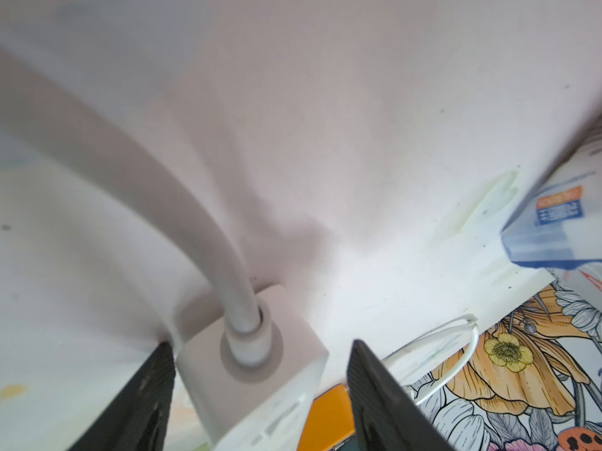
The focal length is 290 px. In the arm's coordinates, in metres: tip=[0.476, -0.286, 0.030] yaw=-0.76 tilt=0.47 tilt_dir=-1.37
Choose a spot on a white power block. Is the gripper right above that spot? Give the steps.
White power block: at (251, 405)
Going straight down, the gripper lands at: (264, 359)
Gap right in the image ≈ -0.009 m
Gap up in the image ≈ 0.017 m (measured in the arm's xy plane; from this camera angle, the point appears below the landing spot)
Image right, in the arm's axes = (cos(yaw), sin(yaw)) = (cos(-0.76), sin(-0.76)) = (0.725, -0.689)
Image up, in the arm's axes = (-sin(yaw), cos(yaw)) = (0.689, 0.725)
Move = gap right * image right + gap up * image up = -0.009 * (0.725, -0.689) + 0.017 * (0.689, 0.725) = (0.005, 0.019) m
Target = tip + move = (0.476, -0.286) + (0.005, 0.019) = (0.481, -0.267) m
Distance to move = sqrt(0.005^2 + 0.019^2) = 0.01965 m
Lined up (within 0.02 m)? 0.01965 < 0.02, so yes
